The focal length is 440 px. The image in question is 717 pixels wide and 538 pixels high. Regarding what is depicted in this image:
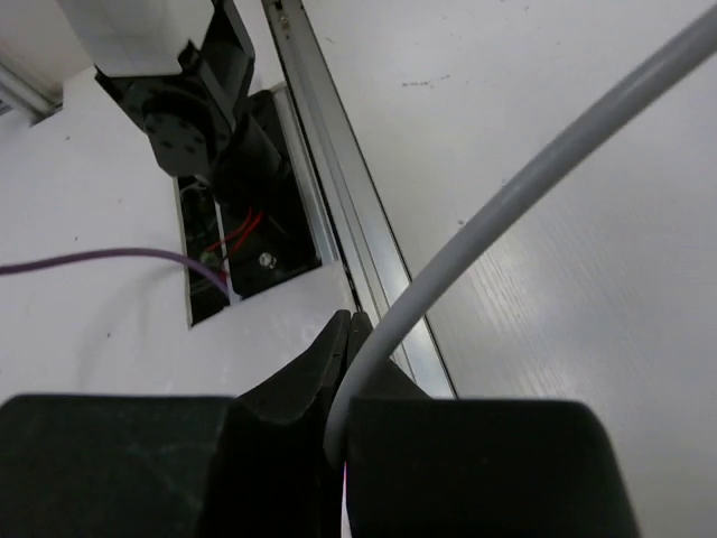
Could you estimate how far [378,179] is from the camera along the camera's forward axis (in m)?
0.339

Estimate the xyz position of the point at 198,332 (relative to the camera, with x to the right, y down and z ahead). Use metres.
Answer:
(-0.126, 0.050, 0.327)

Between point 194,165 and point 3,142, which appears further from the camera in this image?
point 3,142

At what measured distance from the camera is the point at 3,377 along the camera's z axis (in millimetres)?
374

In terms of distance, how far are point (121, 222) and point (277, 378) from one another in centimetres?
38.6

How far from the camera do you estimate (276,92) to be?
16.19 inches

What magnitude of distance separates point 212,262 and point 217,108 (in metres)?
0.141

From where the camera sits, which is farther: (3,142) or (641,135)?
(3,142)

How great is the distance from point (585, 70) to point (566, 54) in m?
0.022

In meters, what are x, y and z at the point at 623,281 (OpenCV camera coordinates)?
(0.148, 0.009, 0.254)

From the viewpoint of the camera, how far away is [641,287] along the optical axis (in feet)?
0.819

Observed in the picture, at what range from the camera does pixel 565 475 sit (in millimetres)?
30

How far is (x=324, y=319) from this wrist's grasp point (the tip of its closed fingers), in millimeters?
149

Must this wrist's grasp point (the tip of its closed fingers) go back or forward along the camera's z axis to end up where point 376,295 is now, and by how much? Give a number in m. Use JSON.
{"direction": "forward", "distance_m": 0.150}

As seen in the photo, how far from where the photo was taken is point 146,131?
10.20 inches

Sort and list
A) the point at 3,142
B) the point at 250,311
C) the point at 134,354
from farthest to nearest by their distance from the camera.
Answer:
the point at 3,142 > the point at 134,354 > the point at 250,311

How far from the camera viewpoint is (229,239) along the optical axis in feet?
1.144

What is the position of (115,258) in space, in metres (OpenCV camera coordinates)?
(-0.225, -0.007, 0.390)

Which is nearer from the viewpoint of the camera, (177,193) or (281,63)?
(177,193)

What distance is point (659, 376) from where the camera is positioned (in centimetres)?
22.9

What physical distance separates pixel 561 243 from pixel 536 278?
0.093ft

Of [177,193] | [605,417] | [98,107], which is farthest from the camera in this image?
[98,107]

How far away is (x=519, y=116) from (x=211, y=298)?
27.0 cm

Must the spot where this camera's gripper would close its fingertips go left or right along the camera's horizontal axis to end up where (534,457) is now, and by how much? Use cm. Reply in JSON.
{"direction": "right", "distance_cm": 1.8}

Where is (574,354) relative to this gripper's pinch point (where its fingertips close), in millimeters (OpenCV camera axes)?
(122, 31, 97)

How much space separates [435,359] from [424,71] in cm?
24.3

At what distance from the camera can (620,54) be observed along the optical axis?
0.317 m
